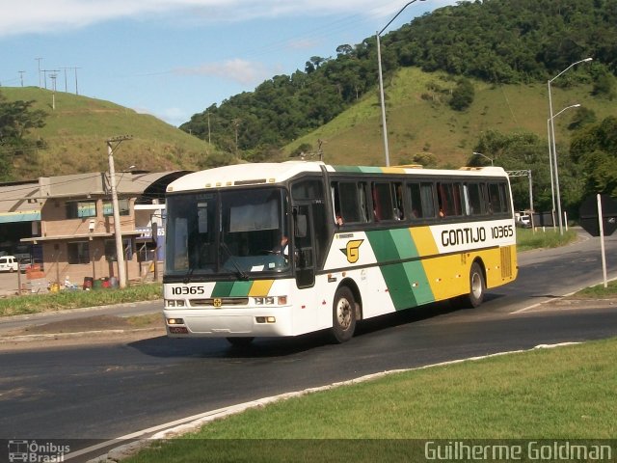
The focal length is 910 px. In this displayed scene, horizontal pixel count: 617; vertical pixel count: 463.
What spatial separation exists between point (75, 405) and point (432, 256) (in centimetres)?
982

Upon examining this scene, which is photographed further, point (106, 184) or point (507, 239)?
point (106, 184)

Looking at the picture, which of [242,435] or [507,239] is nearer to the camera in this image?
[242,435]

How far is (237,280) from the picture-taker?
14.5m

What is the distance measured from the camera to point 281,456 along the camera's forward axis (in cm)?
705

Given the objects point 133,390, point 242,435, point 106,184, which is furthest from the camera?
point 106,184

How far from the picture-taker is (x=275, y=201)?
48.4 feet

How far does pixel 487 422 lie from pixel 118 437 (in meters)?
3.80

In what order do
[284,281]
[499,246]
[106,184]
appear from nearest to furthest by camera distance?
[284,281], [499,246], [106,184]

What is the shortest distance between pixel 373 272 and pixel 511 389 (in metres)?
8.26

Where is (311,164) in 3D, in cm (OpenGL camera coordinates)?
(6, 116, -1580)

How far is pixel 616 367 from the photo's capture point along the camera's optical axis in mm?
9500

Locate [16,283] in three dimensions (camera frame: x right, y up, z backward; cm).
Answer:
(-1965, -348, -6134)

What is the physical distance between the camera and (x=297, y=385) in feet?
38.7

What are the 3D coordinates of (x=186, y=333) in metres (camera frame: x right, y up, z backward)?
(-2.02, -1.68, -15.06)

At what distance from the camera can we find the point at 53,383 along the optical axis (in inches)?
524

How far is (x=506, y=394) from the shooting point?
340 inches

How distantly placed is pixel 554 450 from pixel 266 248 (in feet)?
28.0

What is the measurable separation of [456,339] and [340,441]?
8.35 metres

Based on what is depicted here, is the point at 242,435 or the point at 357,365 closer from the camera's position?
the point at 242,435

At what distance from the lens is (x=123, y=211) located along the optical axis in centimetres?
6325

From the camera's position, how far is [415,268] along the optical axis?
18.5 metres

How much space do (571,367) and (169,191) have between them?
795 centimetres
